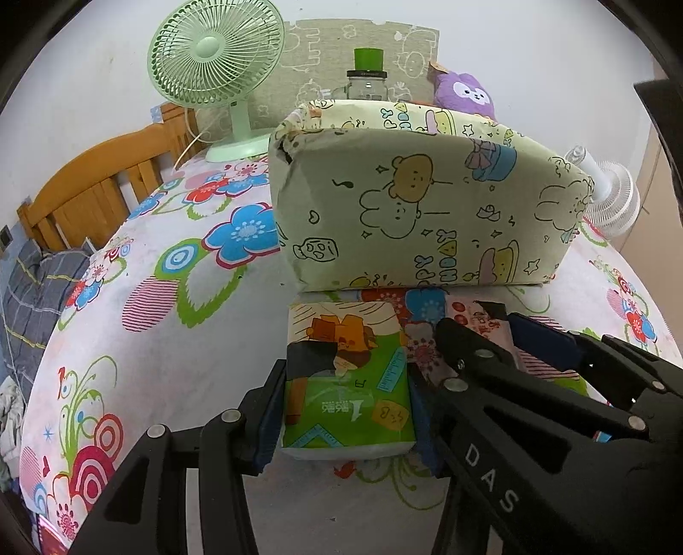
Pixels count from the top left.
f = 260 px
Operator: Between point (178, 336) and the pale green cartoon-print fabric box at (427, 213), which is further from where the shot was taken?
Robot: point (178, 336)
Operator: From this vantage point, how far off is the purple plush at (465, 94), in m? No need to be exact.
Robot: 0.38 m
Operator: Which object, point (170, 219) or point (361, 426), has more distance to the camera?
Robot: point (170, 219)
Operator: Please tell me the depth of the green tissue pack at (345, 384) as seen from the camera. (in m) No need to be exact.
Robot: 0.10 m
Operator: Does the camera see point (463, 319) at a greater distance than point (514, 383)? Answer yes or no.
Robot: yes
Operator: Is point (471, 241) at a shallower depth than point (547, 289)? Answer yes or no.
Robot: yes
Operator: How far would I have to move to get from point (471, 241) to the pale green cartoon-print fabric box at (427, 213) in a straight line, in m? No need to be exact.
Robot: 0.04 m
